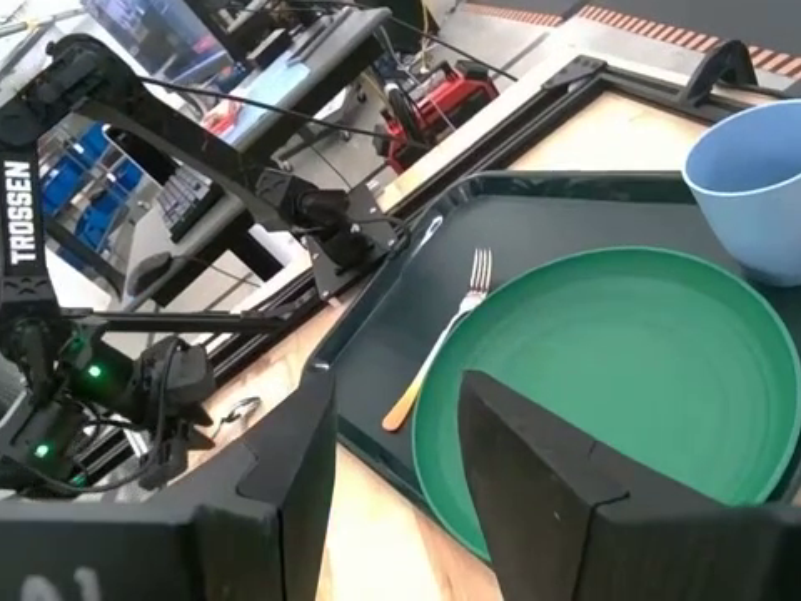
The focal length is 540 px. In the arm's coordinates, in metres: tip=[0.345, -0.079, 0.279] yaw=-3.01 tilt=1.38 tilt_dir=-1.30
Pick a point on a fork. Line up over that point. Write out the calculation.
Fork: at (394, 419)
Spot straight below the gripper: below the image
Error right in the image ≈ -0.149 m
Error up in the image ≈ 0.276 m
Image right, in the arm's axes = (cos(yaw), sin(yaw)) = (cos(-3.01), sin(-3.01)) = (-0.991, -0.131)
Image up, in the arm's axes = (-sin(yaw), cos(yaw)) = (0.131, -0.991)
Move = error right × image right + error up × image up = -0.149 × (-0.991, -0.131) + 0.276 × (0.131, -0.991) = (0.184, -0.254) m
New position = tip + move = (0.345, -0.079) + (0.184, -0.254) = (0.529, -0.333) m
Distance to move = √(0.184² + (-0.254)²) = 0.314 m
Lined up already (within 0.02 m)? 0.314 ≥ 0.02, so no
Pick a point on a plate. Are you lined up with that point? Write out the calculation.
Plate: at (628, 334)
Spot straight below the gripper: below the image
Error right in the image ≈ 0.060 m
Error up in the image ≈ 0.242 m
Image right, in the arm's axes = (cos(yaw), sin(yaw)) = (cos(-3.01), sin(-3.01)) = (-0.991, -0.131)
Image up, in the arm's axes = (-sin(yaw), cos(yaw)) = (0.131, -0.991)
Move = error right × image right + error up × image up = 0.060 × (-0.991, -0.131) + 0.242 × (0.131, -0.991) = (-0.028, -0.248) m
New position = tip + move = (0.345, -0.079) + (-0.028, -0.248) = (0.317, -0.327) m
Distance to move = √((-0.028)² + (-0.248)²) = 0.250 m
Lined up (within 0.02 m)? 0.250 ≥ 0.02, so no
